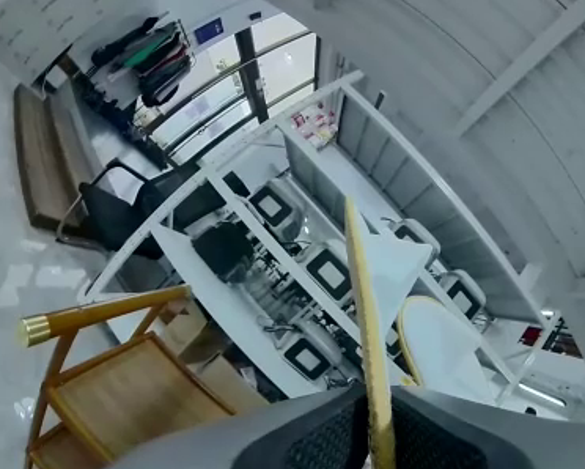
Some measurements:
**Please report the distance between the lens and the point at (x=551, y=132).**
~0.99 metres

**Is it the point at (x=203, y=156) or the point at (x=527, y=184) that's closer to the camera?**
the point at (x=527, y=184)

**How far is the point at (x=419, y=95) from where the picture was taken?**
~1.80 metres

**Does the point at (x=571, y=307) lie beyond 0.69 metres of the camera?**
yes

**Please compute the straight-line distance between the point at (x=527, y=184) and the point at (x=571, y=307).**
~1.35 metres

